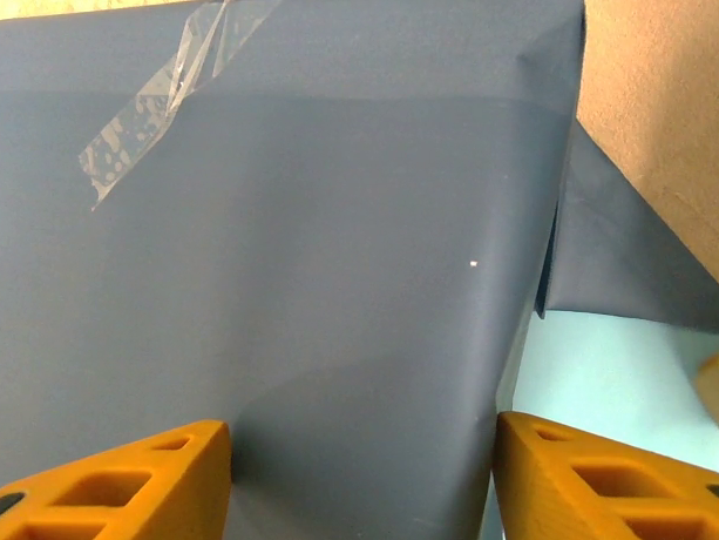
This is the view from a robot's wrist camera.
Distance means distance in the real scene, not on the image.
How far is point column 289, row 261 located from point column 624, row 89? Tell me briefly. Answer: Around 4.2 inches, point to point.
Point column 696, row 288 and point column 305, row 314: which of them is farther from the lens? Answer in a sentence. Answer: Point column 696, row 288 lies farther out.
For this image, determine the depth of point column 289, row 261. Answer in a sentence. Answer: The camera is 3.6 inches from point column 289, row 261.
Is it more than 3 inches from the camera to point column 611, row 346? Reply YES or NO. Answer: YES.
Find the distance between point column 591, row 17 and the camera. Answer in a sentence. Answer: The camera is 5.1 inches from point column 591, row 17.
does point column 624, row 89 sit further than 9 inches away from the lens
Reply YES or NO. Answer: NO.
